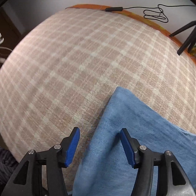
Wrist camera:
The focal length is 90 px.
Operator: am i right that the surface at x=129, y=109 is further from camera than the pink-and-cream checked blanket at x=70, y=63
Robot: No.
Operator: am i right that the surface at x=75, y=84 is further from camera than the surface at x=60, y=46
Robot: No.
Operator: am i right that the surface at x=90, y=40 is further from camera than the surface at x=157, y=91
Robot: Yes.
Operator: am i right that the surface at x=119, y=69 is further from camera than the surface at x=118, y=168
Robot: Yes.
Operator: Not the pixel distance, the real one: how far is the surface at x=60, y=46 from the pink-and-cream checked blanket at x=70, y=63, in cm? A rough figure will do. Write numbers in words.
Robot: Seven centimetres.
